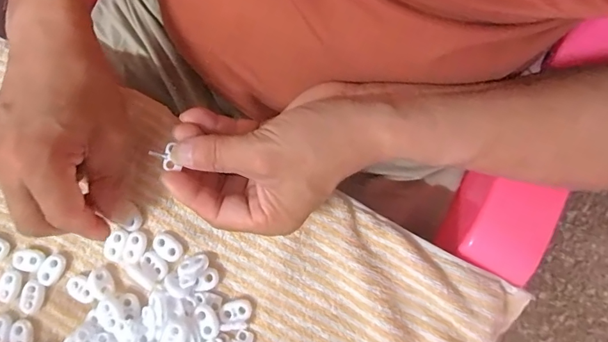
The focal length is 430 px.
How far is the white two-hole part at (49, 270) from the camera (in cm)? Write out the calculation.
Edges: (61, 255), (40, 283)
Actual size ≈ 2.6 cm
Size in the image = √((61 - 40)² + (283 - 255)²) = 35 px
Depth = focal length · actual size / size in the image = 430 · 2.6 / 35 = 31.9 cm
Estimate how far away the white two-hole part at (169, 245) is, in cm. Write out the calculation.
Edges: (156, 235), (179, 258)
Actual size ≈ 2.3 cm
Size in the image = √((179 - 156)² + (258 - 235)²) = 33 px
Depth = focal length · actual size / size in the image = 430 · 2.3 / 33 = 30.0 cm
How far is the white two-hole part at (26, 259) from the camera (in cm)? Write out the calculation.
Edges: (11, 257), (45, 257)
Actual size ≈ 2.5 cm
Size in the image = 45 - 11 = 34 px
Depth = focal length · actual size / size in the image = 430 · 2.5 / 34 = 31.6 cm
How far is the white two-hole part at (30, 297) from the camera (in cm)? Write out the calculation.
Edges: (36, 281), (25, 314)
Actual size ≈ 2.5 cm
Size in the image = √((36 - 25)² + (314 - 281)²) = 35 px
Depth = focal length · actual size / size in the image = 430 · 2.5 / 35 = 30.7 cm
